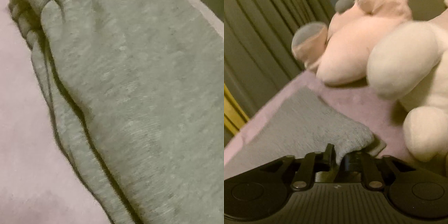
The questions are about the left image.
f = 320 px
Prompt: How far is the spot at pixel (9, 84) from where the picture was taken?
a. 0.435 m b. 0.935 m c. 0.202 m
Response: c.

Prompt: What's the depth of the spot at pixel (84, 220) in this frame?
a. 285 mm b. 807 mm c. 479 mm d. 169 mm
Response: d.

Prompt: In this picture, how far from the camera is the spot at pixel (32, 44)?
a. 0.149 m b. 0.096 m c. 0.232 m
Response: c.

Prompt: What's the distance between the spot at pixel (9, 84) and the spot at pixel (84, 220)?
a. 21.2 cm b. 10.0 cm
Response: b.

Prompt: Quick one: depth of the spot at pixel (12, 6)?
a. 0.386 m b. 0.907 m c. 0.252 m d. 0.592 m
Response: c.

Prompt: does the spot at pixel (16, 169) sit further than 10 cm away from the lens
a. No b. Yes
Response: b.

